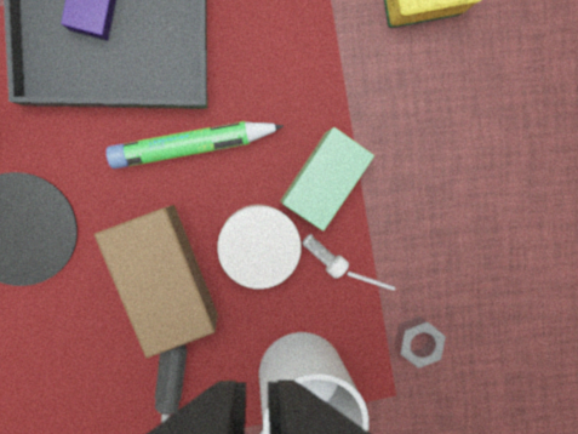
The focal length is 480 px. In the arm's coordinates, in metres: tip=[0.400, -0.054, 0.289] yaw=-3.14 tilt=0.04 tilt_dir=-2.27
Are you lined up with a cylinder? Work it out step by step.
Cylinder: at (258, 246)
Spot straight below the gripper: (247, 249)
Gap right in the picture ≈ 0.008 m
Gap up in the picture ≈ 0.003 m
Picture right, in the arm's axes = (cos(yaw), sin(yaw)) = (cos(-3.14), sin(-3.14)) = (-1.000, -0.002)
Picture up, in the arm's axes = (-sin(yaw), cos(yaw)) = (0.002, -1.000)
Move = gap right × picture right + gap up × picture up = 0.008 × (-1.000, -0.002) + 0.003 × (0.002, -1.000) = (-0.008, -0.003) m
Target = tip + move = (0.400, -0.054) + (-0.008, -0.003) = (0.392, -0.057) m
Length of the move = √((-0.008)² + (-0.003)²) = 0.009 m
Lined up (within 0.02 m)? 0.009 < 0.02, so yes
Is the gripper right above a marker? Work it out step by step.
Marker: at (187, 143)
Spot straight below the gripper: (247, 249)
Gap right in the picture ≈ -0.043 m
Gap up in the picture ≈ 0.076 m
Picture right, in the arm's axes = (cos(yaw), sin(yaw)) = (cos(-3.14), sin(-3.14)) = (-1.000, -0.002)
Picture up, in the arm's axes = (-sin(yaw), cos(yaw)) = (0.002, -1.000)
Move = gap right × picture right + gap up × picture up = -0.043 × (-1.000, -0.002) + 0.076 × (0.002, -1.000) = (0.043, -0.076) m
Target = tip + move = (0.400, -0.054) + (0.043, -0.076) = (0.443, -0.130) m
Length of the move = √(0.043² + (-0.076)²) = 0.087 m
Lined up (within 0.02 m)? 0.087 ≥ 0.02, so no
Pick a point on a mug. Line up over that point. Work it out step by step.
Mug: at (303, 365)
Spot straight below the gripper: (247, 249)
Gap right in the picture ≈ 0.036 m
Gap up in the picture ≈ -0.071 m
Picture right, in the arm's axes = (cos(yaw), sin(yaw)) = (cos(-3.14), sin(-3.14)) = (-1.000, -0.002)
Picture up, in the arm's axes = (-sin(yaw), cos(yaw)) = (0.002, -1.000)
Move = gap right × picture right + gap up × picture up = 0.036 × (-1.000, -0.002) + (-0.071) × (0.002, -1.000) = (-0.036, 0.071) m
Target = tip + move = (0.400, -0.054) + (-0.036, 0.071) = (0.364, 0.017) m
Length of the move = √((-0.036)² + 0.071²) = 0.080 m
Already lined up (within 0.02 m)? 0.080 ≥ 0.02, so no
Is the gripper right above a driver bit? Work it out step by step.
Driver bit: at (371, 280)
Spot straight below the gripper: (247, 249)
Gap right in the picture ≈ 0.097 m
Gap up in the picture ≈ -0.029 m
Picture right, in the arm's axes = (cos(yaw), sin(yaw)) = (cos(-3.14), sin(-3.14)) = (-1.000, -0.002)
Picture up, in the arm's axes = (-sin(yaw), cos(yaw)) = (0.002, -1.000)
Move = gap right × picture right + gap up × picture up = 0.097 × (-1.000, -0.002) + (-0.029) × (0.002, -1.000) = (-0.097, 0.029) m
Target = tip + move = (0.400, -0.054) + (-0.097, 0.029) = (0.303, -0.025) m
Length of the move = √((-0.097)² + 0.029²) = 0.101 m
Lined up (within 0.02 m)? 0.101 ≥ 0.02, so no
